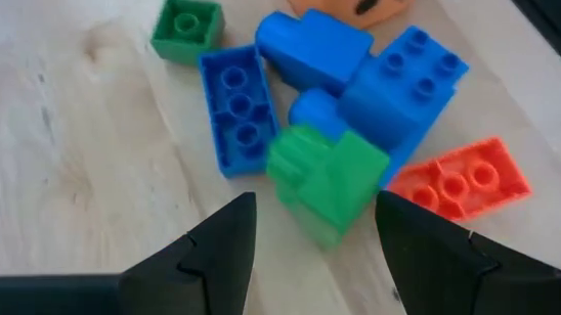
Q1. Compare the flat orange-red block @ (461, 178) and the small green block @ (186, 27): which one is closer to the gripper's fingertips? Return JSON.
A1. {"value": "flat orange-red block"}

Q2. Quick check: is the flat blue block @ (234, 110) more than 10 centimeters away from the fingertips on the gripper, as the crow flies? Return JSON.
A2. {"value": false}

